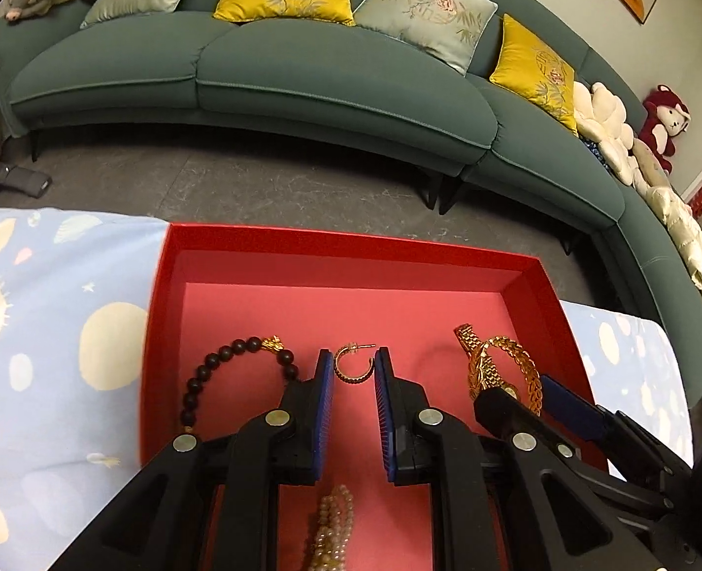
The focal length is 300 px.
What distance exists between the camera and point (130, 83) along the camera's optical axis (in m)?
0.42

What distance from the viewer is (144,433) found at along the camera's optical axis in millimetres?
77

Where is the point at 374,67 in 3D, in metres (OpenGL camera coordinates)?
(0.049, 0.475, -0.544)

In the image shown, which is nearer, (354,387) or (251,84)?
(354,387)

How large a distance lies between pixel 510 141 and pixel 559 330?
65.2 centimetres

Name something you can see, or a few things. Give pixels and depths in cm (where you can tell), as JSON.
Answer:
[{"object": "gold hoop earring", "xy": [353, 365]}, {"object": "red tray", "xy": [167, 297], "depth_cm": 12.0}]

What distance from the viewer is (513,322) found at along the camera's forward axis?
0.720 feet

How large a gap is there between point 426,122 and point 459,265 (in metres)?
0.54

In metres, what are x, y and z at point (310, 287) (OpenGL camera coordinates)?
(-0.024, -0.001, -0.182)

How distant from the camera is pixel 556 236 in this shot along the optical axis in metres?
1.14

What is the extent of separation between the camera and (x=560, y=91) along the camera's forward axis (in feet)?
2.53

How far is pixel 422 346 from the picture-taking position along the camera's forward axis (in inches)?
7.29

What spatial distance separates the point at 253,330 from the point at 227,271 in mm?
34

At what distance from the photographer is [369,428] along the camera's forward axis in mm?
149

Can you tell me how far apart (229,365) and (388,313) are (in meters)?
0.10

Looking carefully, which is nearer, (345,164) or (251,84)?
(251,84)

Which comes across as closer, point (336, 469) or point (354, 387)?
point (336, 469)

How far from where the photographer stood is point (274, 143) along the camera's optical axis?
0.88m
